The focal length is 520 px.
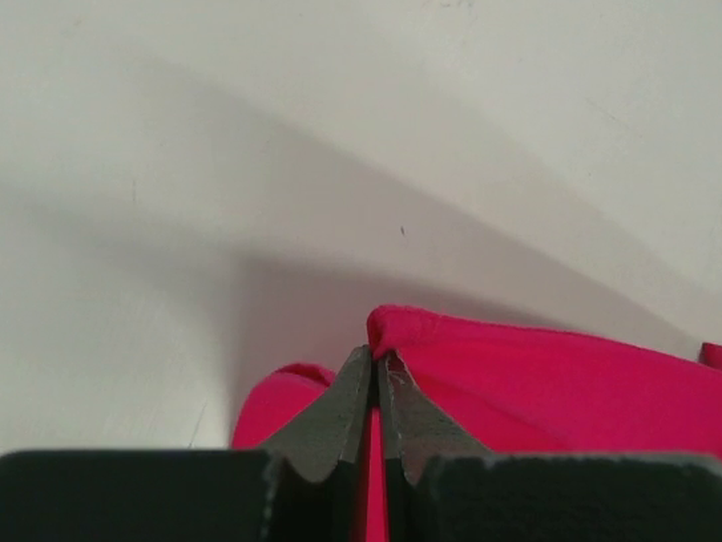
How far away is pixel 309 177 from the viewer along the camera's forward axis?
369mm

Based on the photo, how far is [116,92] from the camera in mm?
334

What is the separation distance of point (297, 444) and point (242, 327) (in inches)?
11.12

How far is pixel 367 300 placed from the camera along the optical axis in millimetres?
379

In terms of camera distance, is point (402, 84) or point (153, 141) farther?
point (402, 84)

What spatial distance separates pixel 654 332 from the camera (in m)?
0.460

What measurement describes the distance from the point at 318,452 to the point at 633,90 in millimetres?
490

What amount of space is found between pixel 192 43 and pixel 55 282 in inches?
6.86

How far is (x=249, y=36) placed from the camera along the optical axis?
35.9 centimetres

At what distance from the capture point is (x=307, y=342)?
14.40 inches

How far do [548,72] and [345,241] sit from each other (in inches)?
8.85

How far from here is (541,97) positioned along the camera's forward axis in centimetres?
42.7

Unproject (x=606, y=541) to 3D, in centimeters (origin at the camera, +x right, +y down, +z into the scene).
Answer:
(1.4, 1.6, 2.9)

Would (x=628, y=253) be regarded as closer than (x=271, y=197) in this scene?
No

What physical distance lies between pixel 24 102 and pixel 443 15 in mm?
291

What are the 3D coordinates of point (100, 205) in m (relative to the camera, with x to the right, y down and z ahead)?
(-0.161, -0.040, 0.330)

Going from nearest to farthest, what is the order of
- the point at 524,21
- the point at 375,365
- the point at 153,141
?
the point at 375,365 → the point at 153,141 → the point at 524,21

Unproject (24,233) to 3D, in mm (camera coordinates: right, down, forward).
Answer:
(-200, -22, 317)

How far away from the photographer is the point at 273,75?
36.3cm

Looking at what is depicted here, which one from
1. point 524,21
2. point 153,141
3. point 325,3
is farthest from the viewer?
point 524,21

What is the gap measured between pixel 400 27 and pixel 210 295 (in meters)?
0.238

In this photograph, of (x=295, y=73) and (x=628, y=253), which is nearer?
(x=295, y=73)

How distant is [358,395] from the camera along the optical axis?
0.343ft
